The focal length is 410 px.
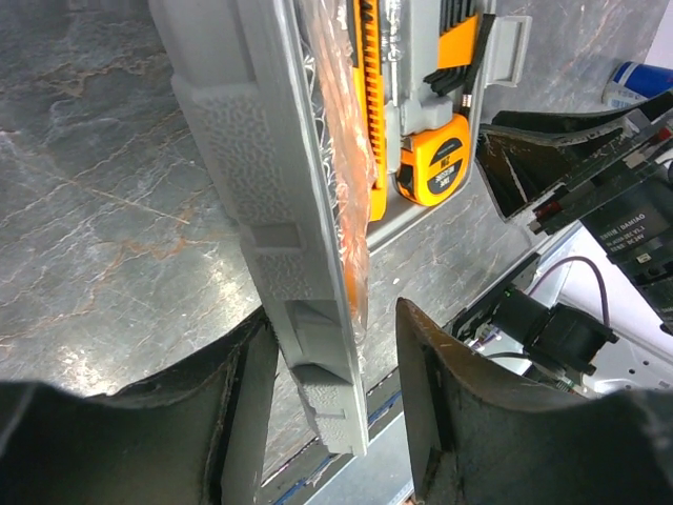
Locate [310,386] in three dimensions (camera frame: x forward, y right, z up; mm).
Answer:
(135, -11, -44)

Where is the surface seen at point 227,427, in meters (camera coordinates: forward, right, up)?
(0.079, -0.022, -0.034)

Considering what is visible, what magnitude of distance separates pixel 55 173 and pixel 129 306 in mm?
76

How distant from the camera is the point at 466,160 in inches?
11.54

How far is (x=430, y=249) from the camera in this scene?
388 mm

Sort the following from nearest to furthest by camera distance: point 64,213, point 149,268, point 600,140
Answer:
1. point 64,213
2. point 149,268
3. point 600,140

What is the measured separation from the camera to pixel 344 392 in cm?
13.7

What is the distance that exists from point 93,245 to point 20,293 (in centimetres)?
3.2

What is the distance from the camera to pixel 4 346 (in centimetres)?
17.2

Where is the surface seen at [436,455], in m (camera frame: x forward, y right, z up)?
(0.085, 0.020, -0.042)

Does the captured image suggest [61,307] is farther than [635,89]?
No

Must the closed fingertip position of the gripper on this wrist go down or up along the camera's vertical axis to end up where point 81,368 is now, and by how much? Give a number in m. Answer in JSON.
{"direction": "down", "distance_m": 0.037}

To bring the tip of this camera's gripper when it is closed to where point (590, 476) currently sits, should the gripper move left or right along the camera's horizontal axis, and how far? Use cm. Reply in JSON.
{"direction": "right", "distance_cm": 2.6}

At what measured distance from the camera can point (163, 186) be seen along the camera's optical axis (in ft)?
0.604

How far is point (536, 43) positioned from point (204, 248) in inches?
12.19

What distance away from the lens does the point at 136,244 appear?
18.9 centimetres

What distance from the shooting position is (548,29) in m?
0.336

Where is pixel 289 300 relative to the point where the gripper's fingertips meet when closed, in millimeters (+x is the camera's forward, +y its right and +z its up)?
(-38, -12, 7)

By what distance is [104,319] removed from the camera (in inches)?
7.76

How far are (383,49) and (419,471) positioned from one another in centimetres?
18.2

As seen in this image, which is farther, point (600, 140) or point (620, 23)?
point (620, 23)

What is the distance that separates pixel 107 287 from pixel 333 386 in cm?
12.3

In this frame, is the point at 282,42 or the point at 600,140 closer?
the point at 282,42

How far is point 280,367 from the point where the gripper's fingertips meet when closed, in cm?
18.9

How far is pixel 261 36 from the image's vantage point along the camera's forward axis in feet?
0.223

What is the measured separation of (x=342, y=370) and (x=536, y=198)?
207 mm

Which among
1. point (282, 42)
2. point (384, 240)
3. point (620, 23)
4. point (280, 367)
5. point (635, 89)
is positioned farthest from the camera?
point (635, 89)
